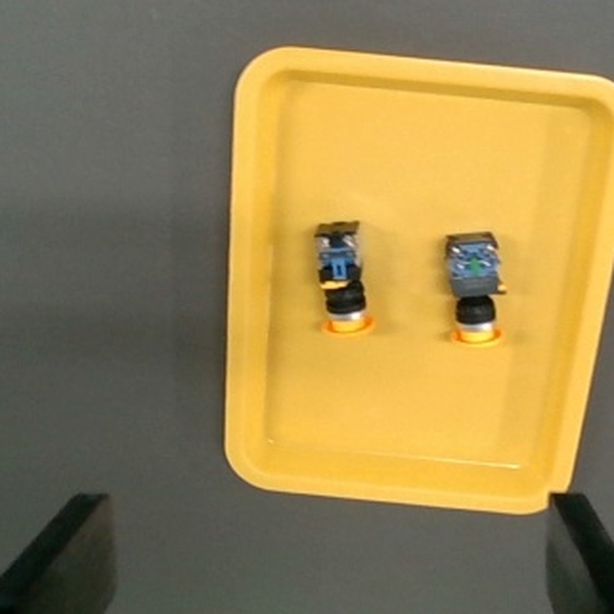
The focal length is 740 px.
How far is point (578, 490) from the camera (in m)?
0.595
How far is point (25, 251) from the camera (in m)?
0.555
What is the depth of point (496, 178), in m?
0.520
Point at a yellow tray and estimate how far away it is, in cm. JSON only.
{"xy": [417, 150], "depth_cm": 51.6}
